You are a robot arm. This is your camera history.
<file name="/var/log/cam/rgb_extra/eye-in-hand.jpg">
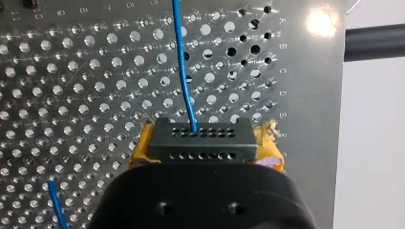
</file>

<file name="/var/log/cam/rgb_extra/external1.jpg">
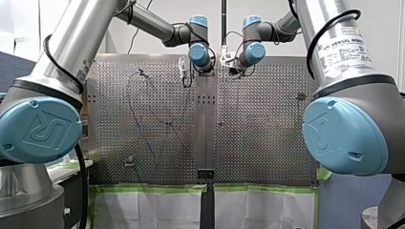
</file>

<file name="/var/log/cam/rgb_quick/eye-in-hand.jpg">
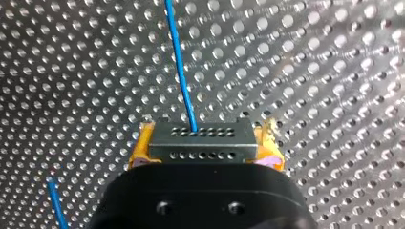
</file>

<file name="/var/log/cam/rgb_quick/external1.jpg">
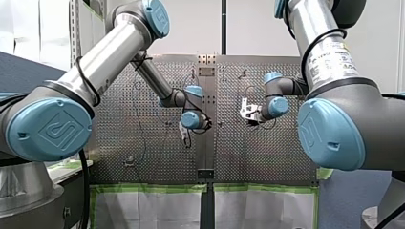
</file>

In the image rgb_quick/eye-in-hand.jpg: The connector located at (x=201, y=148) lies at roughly 0.116 meters from the camera.
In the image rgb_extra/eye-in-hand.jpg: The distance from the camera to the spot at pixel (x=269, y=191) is 0.077 meters.
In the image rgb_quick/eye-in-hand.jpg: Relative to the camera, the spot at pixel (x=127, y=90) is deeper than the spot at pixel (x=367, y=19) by 0.077 meters.
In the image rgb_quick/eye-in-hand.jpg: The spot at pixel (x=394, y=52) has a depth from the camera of 0.220 meters.
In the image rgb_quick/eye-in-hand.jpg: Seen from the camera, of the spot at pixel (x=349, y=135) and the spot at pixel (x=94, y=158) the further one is the spot at pixel (x=94, y=158).
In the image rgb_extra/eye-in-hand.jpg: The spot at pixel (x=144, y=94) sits 0.263 meters from the camera.
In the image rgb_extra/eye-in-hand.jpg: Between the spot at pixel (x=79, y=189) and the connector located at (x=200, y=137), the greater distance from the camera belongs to the spot at pixel (x=79, y=189).
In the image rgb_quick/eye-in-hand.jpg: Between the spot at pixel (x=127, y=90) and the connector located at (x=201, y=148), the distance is 0.198 meters.
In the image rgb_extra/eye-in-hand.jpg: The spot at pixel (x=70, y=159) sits 0.290 meters from the camera.
